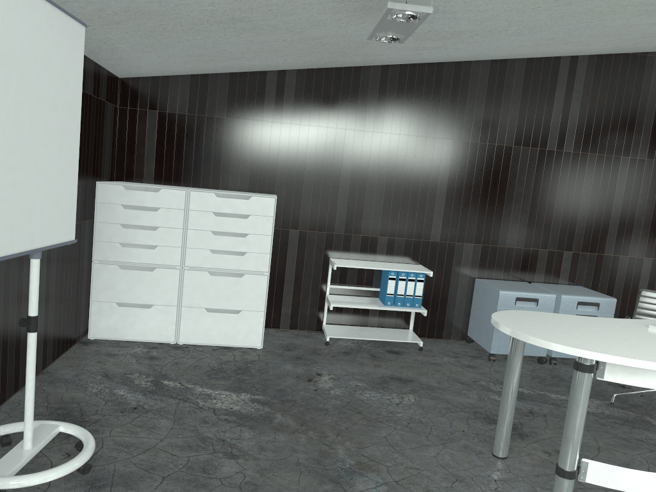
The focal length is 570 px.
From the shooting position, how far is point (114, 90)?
14.6 feet

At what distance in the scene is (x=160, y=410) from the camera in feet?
10.1

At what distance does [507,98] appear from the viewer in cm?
487

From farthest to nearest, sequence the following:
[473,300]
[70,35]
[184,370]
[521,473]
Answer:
[473,300] → [184,370] → [521,473] → [70,35]

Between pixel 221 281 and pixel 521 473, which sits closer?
pixel 521 473

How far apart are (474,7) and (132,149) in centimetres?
285

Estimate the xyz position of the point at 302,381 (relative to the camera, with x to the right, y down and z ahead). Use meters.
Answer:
(-0.17, 0.89, 3.73)

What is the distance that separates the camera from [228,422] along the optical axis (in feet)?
9.93

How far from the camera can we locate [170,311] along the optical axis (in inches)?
167

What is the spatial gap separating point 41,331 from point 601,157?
461 cm

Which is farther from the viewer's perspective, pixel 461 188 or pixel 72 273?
pixel 461 188

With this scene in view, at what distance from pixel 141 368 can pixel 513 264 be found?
10.6 ft

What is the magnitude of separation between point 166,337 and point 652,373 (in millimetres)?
3218

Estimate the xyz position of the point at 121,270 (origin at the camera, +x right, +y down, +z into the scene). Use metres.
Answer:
(-1.51, 0.18, 4.15)

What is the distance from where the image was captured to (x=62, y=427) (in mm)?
2607

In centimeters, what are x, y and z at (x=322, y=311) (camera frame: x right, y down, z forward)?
(-5, 57, 496)

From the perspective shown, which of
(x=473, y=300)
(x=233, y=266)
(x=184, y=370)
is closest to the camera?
(x=184, y=370)

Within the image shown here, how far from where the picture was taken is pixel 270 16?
3142mm

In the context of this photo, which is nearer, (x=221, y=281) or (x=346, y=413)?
(x=346, y=413)

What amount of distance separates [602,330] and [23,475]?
2508mm

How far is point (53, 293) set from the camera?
3.54 m

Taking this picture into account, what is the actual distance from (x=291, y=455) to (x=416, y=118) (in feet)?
10.1

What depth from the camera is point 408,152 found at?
4.84 m
